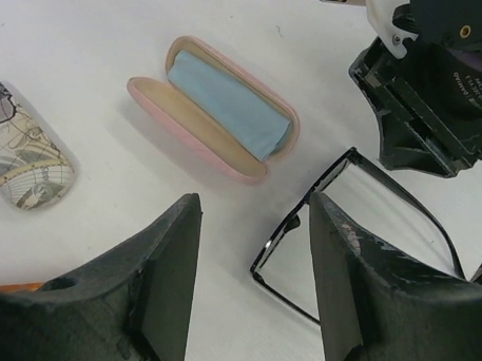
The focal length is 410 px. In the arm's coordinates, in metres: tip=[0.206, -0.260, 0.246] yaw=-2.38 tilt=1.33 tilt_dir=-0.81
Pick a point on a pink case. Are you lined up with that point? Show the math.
Pink case: at (212, 151)
Spot straight below the gripper: (252, 287)
Offset right in the image ~ -0.035 m
Offset up in the image ~ 0.107 m
Image right, in the arm's axes = (cos(yaw), sin(yaw)) = (cos(-2.38), sin(-2.38)) = (-0.724, -0.690)
Image up, in the arm's axes = (-sin(yaw), cos(yaw)) = (0.690, -0.724)
Move = offset right * image right + offset up * image up = -0.035 * (-0.724, -0.690) + 0.107 * (0.690, -0.724) = (0.099, -0.053) m
New position = tip + move = (0.206, -0.260) + (0.099, -0.053) = (0.305, -0.313) m
Length of the move = sqrt(0.099**2 + (-0.053)**2) = 0.112 m
Lined up (within 0.02 m)? 0.112 >= 0.02, so no
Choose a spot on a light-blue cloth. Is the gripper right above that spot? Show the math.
Light-blue cloth: at (239, 111)
Spot straight below the gripper: (252, 287)
Offset right in the image ~ -0.012 m
Offset up in the image ~ 0.160 m
Image right, in the arm's axes = (cos(yaw), sin(yaw)) = (cos(-2.38), sin(-2.38)) = (-0.724, -0.690)
Image up, in the arm's axes = (-sin(yaw), cos(yaw)) = (0.690, -0.724)
Move = offset right * image right + offset up * image up = -0.012 * (-0.724, -0.690) + 0.160 * (0.690, -0.724) = (0.119, -0.108) m
New position = tip + move = (0.206, -0.260) + (0.119, -0.108) = (0.325, -0.368) m
Length of the move = sqrt(0.119**2 + (-0.108)**2) = 0.161 m
Lined up (within 0.02 m)? 0.161 >= 0.02, so no
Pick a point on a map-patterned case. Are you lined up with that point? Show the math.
Map-patterned case: at (7, 144)
Spot straight below the gripper: (252, 287)
Offset right in the image ~ -0.220 m
Offset up in the image ~ 0.117 m
Image right, in the arm's axes = (cos(yaw), sin(yaw)) = (cos(-2.38), sin(-2.38)) = (-0.724, -0.690)
Image up, in the arm's axes = (-sin(yaw), cos(yaw)) = (0.690, -0.724)
Move = offset right * image right + offset up * image up = -0.220 * (-0.724, -0.690) + 0.117 * (0.690, -0.724) = (0.240, 0.067) m
New position = tip + move = (0.206, -0.260) + (0.240, 0.067) = (0.446, -0.193) m
Length of the move = sqrt(0.240**2 + 0.067**2) = 0.249 m
Lined up (within 0.02 m)? 0.249 >= 0.02, so no
